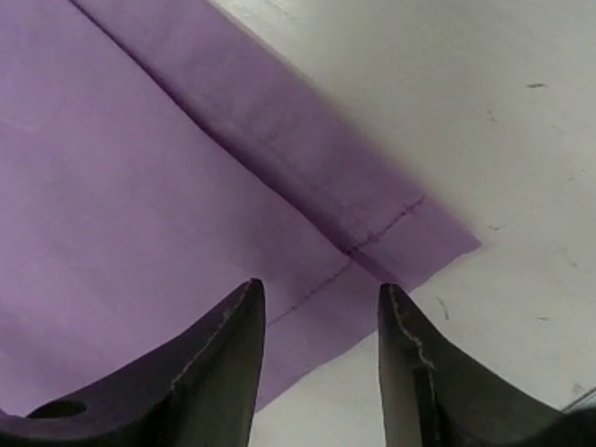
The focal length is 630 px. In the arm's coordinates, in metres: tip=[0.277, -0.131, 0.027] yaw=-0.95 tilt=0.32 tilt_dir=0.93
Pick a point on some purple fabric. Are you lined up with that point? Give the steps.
Purple fabric: pixel (42, 219)
Where the gripper would land: (327, 260)
Gap right in the picture ≈ -0.078 m
Gap up in the picture ≈ 0.005 m
Picture right, in the arm's axes = (cos(yaw), sin(yaw)) = (cos(-0.95), sin(-0.95)) = (0.582, -0.813)
Picture up, in the arm's axes = (-sin(yaw), cos(yaw)) = (0.813, 0.582)
Move = gap right × picture right + gap up × picture up = -0.078 × (0.582, -0.813) + 0.005 × (0.813, 0.582) = (-0.041, 0.066) m
Goal = tip + move = (0.277, -0.131) + (-0.041, 0.066) = (0.236, -0.065) m
Distance to move = √((-0.041)² + 0.066²) = 0.078 m
Lined up (within 0.02 m)? 0.078 ≥ 0.02, so no
